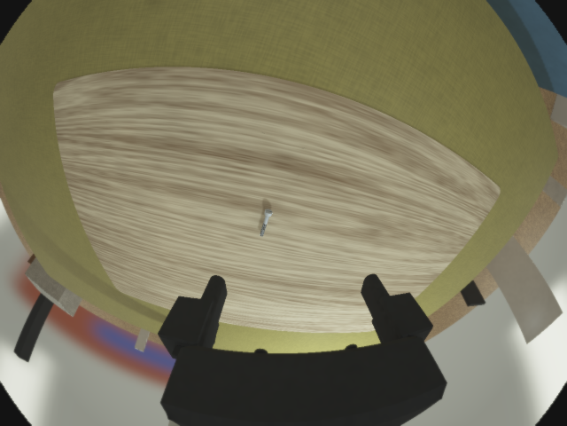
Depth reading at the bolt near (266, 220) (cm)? 20.2 centimetres
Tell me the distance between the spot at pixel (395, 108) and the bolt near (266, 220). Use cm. 16.0 centimetres
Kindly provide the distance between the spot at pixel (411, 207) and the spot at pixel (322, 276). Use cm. 14.6 centimetres
